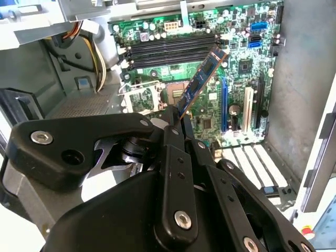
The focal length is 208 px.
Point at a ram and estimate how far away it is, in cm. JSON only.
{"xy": [202, 80], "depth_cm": 14.4}
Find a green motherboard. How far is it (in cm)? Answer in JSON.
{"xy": [210, 126], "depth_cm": 38.7}
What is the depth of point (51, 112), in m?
0.285
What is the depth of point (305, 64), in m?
0.263
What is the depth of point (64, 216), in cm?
5.5
